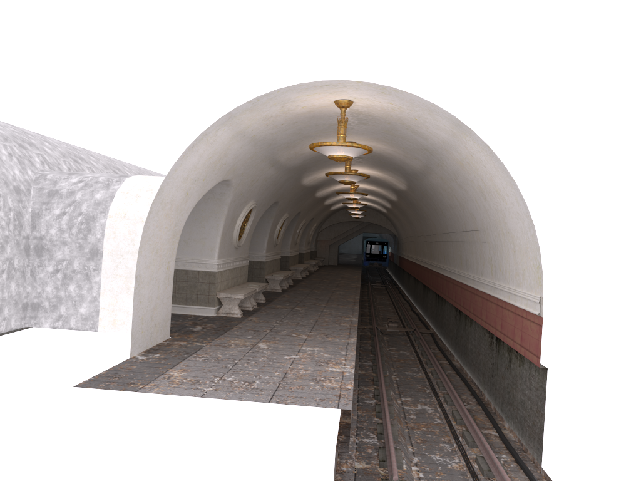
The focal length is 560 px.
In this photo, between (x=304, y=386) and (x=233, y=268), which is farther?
(x=233, y=268)

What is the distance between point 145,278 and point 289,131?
3897 millimetres

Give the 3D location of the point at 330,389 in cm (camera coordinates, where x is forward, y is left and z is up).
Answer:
(677, -13, -182)

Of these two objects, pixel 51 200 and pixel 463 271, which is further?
pixel 463 271

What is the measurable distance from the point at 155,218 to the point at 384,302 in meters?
20.4

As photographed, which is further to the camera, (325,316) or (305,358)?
(325,316)

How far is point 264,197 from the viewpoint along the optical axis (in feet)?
47.8

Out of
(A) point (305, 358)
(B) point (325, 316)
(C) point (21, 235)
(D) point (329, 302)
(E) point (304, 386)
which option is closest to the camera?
(E) point (304, 386)

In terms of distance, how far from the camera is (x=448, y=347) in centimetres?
1546

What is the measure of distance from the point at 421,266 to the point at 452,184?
11.9 m

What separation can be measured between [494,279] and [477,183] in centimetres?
192

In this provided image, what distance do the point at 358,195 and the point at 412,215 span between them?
5065mm

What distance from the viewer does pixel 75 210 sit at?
31.9 feet

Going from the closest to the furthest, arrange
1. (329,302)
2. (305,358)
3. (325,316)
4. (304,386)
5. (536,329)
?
(304,386) → (536,329) → (305,358) → (325,316) → (329,302)

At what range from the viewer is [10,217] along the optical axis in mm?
9160

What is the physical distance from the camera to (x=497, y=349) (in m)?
10.1

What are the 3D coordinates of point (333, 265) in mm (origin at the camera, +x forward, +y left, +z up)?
(38607, -892, -1720)

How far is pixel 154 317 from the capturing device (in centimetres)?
866

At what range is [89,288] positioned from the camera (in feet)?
31.4

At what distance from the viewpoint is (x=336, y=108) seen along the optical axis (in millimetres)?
9177

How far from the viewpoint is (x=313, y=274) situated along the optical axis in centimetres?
2809

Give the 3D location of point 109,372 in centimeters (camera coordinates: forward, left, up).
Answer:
(695, 264, -166)

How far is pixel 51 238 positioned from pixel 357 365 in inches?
274
